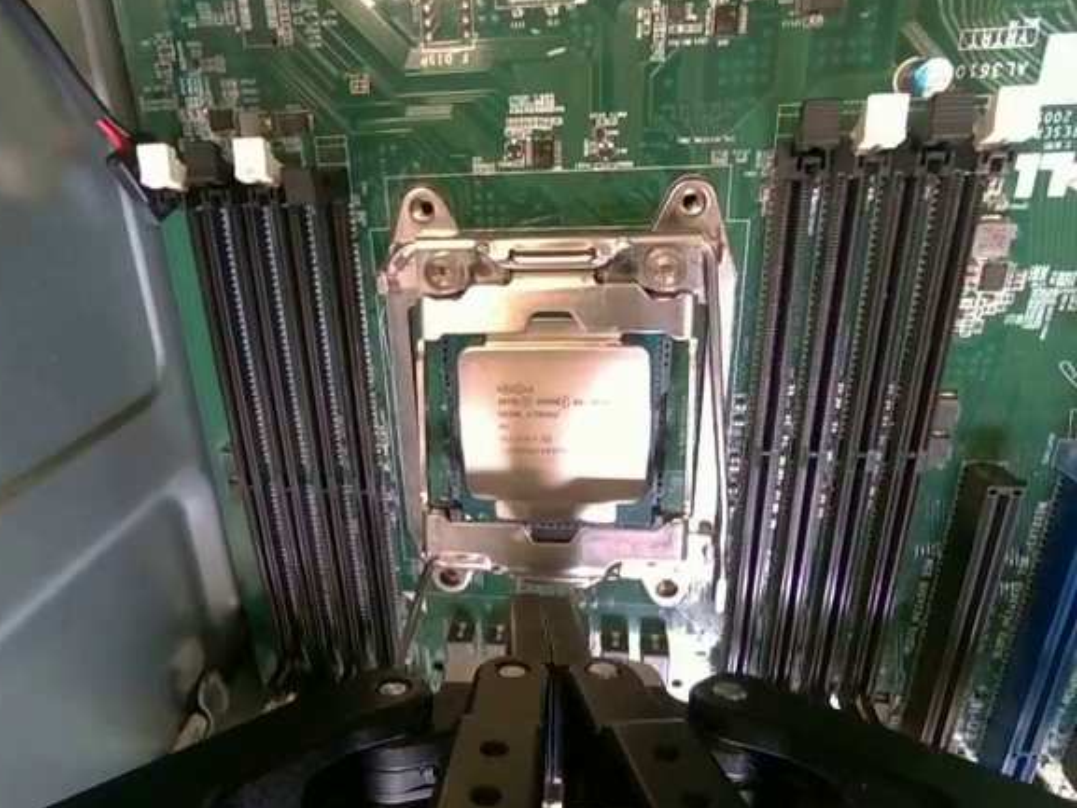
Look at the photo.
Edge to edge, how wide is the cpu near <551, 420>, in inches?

Around 1.7 inches across.

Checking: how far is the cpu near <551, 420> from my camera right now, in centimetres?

Approximately 16.4 centimetres.

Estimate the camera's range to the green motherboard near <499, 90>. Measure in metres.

0.146 metres from the camera.

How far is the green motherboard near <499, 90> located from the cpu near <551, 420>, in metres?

It comes to 0.069 metres.

